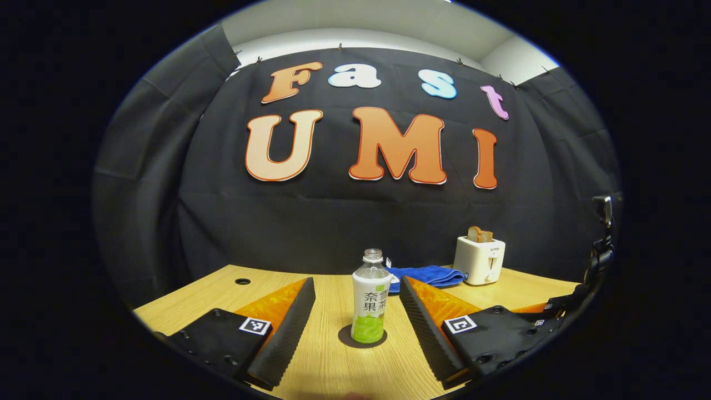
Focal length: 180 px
I'd like the distance from the camera to the surface at column 343, row 124.
Roughly 0.597 m.

how much farther is the surface at column 366, row 109 compared to the surface at column 360, row 278
Roughly 0.372 m.

How far does the surface at column 266, row 178 lie from the point of view of this shot?
Roughly 0.573 m.

If you measured from the camera, would the surface at column 399, row 273 or the surface at column 418, row 83 be closer?
The surface at column 399, row 273.

What's the range from the camera to the surface at column 337, row 237?
Roughly 0.588 m.

What's the as-the-crow-flies distance from the surface at column 366, row 109 to the surface at column 337, row 237?
Roughly 0.551 m.

